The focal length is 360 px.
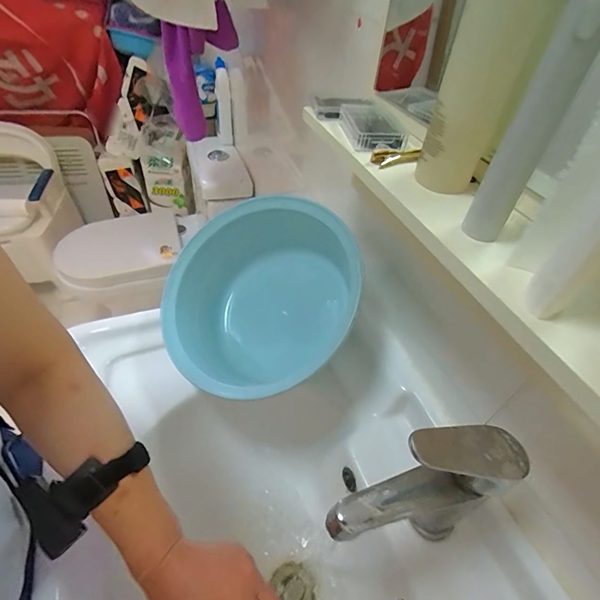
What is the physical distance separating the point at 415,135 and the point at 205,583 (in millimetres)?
467

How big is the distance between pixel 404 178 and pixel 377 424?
316mm

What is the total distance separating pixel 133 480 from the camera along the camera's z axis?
329 mm

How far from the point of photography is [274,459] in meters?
0.517

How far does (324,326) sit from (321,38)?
50.3cm

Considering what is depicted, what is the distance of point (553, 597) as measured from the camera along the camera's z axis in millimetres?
340

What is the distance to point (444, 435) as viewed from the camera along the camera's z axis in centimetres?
27.1

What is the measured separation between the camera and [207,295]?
1.883 feet

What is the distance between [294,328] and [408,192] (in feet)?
0.997

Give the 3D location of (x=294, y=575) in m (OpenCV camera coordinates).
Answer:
(-0.007, 0.347, 0.460)

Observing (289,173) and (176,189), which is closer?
(289,173)

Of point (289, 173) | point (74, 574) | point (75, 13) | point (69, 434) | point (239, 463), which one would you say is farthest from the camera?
point (75, 13)

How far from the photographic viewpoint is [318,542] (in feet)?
1.539

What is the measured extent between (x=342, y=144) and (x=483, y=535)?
0.442 m

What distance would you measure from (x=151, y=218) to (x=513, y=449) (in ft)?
6.181

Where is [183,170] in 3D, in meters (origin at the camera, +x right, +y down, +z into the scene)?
(-0.557, -0.616, 1.725)

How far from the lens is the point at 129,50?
1.718 meters

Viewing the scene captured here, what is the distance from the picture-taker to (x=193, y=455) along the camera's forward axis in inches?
21.18

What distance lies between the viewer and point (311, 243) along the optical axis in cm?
52.8

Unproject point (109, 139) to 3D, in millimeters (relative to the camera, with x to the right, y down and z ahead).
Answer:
(-939, -791, 1786)

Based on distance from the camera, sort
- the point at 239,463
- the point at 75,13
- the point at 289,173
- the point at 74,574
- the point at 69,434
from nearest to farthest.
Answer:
the point at 69,434, the point at 74,574, the point at 239,463, the point at 289,173, the point at 75,13

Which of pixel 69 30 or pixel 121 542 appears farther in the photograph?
pixel 69 30

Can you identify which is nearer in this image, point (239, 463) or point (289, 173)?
point (239, 463)
